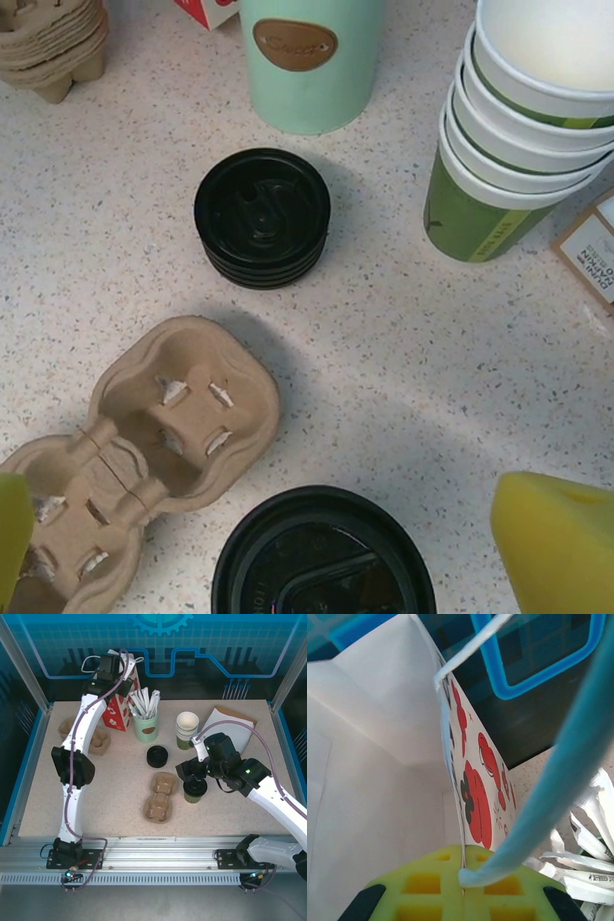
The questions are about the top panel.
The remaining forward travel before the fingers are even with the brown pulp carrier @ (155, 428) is 199mm.
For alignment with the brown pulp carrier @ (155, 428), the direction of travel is left.
